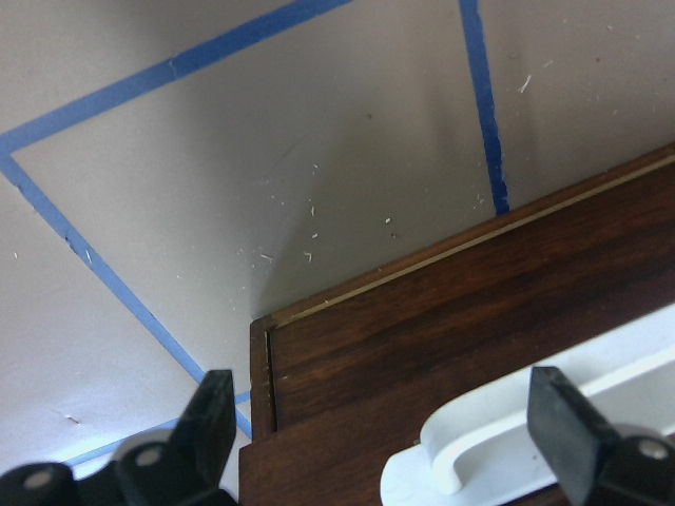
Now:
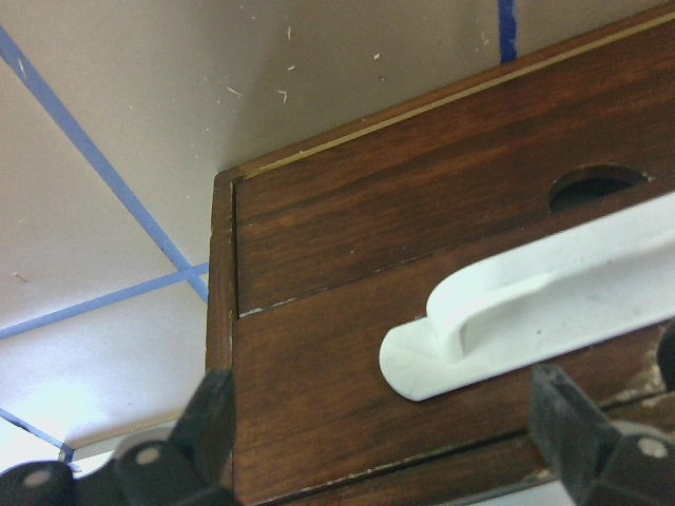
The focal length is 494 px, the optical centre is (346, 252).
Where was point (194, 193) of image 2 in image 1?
[231, 338]
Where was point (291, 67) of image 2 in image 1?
[315, 235]
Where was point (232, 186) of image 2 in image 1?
[266, 335]
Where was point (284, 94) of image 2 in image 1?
[309, 255]
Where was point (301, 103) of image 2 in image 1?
[324, 261]
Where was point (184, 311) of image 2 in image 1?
hidden
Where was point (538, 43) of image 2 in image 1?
[527, 197]
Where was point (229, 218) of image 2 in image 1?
[266, 370]
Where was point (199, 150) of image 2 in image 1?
[236, 304]
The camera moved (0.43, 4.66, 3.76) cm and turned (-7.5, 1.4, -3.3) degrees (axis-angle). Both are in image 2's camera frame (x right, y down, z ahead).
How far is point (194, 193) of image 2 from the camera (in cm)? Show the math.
Match in image 1: (231, 338)
Lens distortion: small
Corrected for the turn = (231, 338) rotated by (7.5, -1.4, 3.3) degrees = (217, 266)
Disparity in y = 266 - 193 = 73 px
Pixels from centre = 266 - 252 = 14 px
Depth = (focal length × move down - pixels from centre × move ahead) / disparity = (494 × 4.66 - 14 × 3.76) / 73 = (2302.04 - 52.64) / 73 = 2249.4 / 73 = 30.8 cm
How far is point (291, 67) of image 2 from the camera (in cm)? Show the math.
Match in image 1: (315, 235)
Lens distortion: small
Corrected for the turn = (315, 235) rotated by (7.5, -1.4, 3.3) degrees = (305, 167)
Disparity in y = 167 - 67 = 100 px
Pixels from centre = 167 - 252 = -85 px
Depth = (focal length × move down - pixels from centre × move ahead) / disparity = (494 × 4.66 - (-85) × 3.76) / 100 = (2302.04 - (-319.6)) / 100 = 2621.64 / 100 = 26.2 cm
